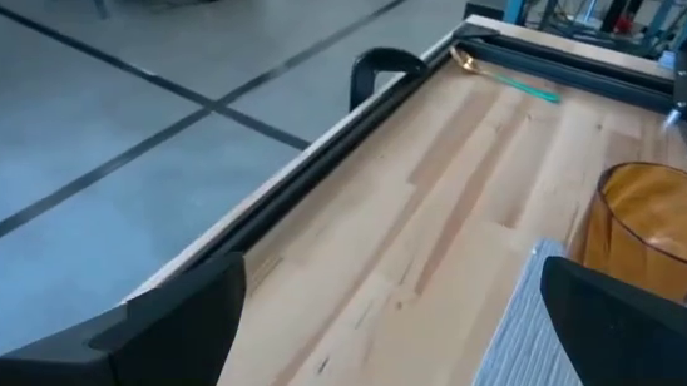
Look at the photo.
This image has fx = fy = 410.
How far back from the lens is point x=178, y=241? 1.51 meters
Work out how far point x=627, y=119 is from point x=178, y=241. 1.42 meters
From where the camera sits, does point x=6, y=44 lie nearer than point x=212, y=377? no
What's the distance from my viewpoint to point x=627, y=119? 0.53 meters
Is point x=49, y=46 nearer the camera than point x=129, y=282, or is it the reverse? point x=129, y=282
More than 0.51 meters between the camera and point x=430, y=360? no
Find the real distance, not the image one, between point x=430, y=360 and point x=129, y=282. 1.35 meters
